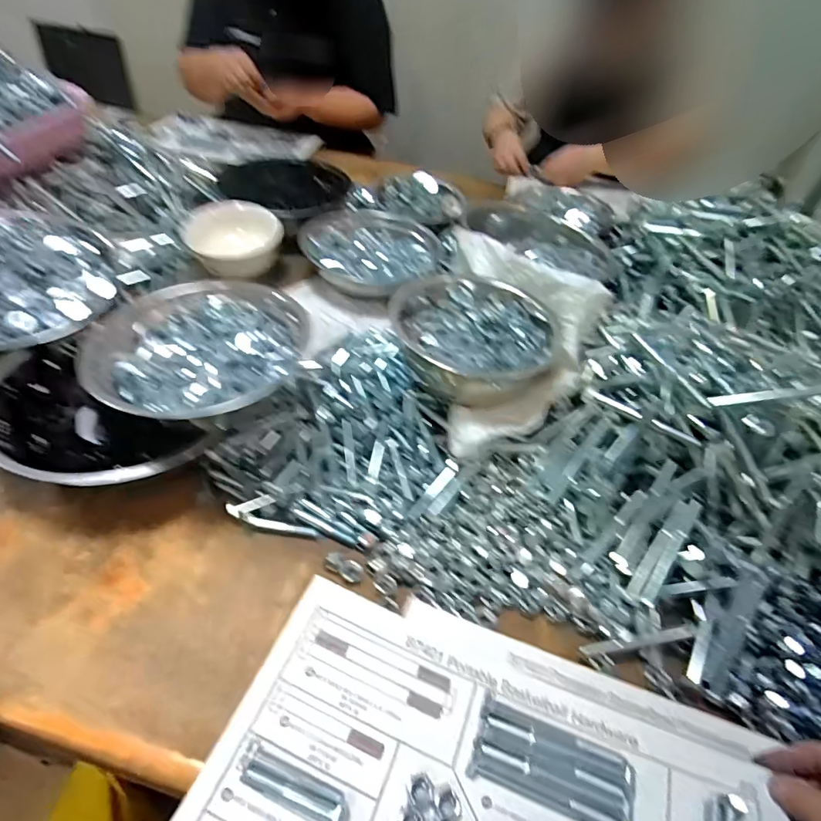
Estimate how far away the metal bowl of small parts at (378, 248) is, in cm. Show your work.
Endpoints: (300, 250), (442, 250)
Actual span ≈ 22.9 cm
Span in the image = 442 − 300 = 142 px
Focal length ≈ 520 px
Distance from the camera = focal length × actual span / span in the image = 520 × 22.9 / 142 = 83.9 cm
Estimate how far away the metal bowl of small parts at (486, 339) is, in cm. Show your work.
Endpoints: (393, 329), (559, 329)
Actual span ≈ 17.5 cm
Span in the image = 559 − 393 = 166 px
Distance from the camera = focal length × actual span / span in the image = 520 × 17.5 / 166 = 54.8 cm
